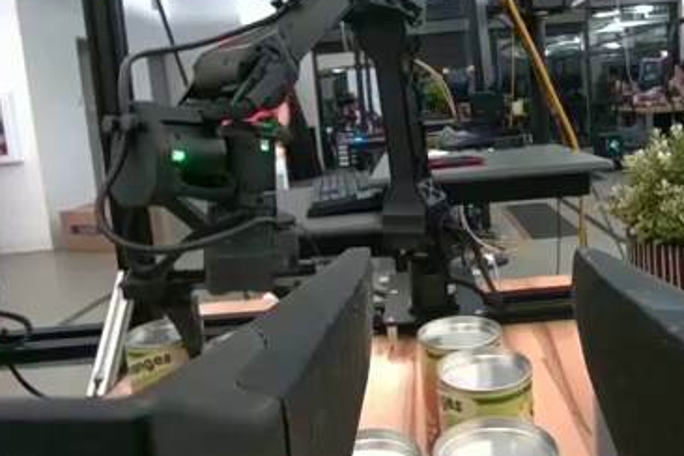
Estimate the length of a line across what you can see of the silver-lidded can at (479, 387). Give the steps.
Real size ≈ 6.2 cm
Opposite edges: (438, 392), (530, 381)
Size in pixels = sqrt((530 - 438)^2 + (392 - 381)^2) = 93 px
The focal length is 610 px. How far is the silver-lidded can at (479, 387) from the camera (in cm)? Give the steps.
Distance = focal length * real size / size in pixels = 610 * 6.2 / 93 = 40.7 cm
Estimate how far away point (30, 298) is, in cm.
374.4
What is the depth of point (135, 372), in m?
0.516
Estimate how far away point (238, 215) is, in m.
0.469
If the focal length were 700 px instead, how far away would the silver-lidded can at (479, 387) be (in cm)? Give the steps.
Distance = focal length * real size / size in pixels = 700 * 6.2 / 93 = 46.7 cm
